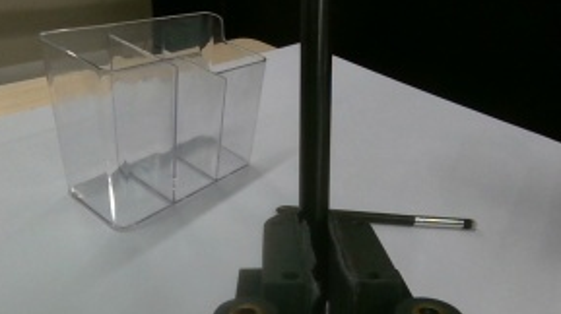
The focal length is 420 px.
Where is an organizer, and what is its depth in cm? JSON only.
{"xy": [154, 86], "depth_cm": 21.7}
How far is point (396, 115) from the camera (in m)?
0.465
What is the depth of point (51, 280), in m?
0.219
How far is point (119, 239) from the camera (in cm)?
25.0
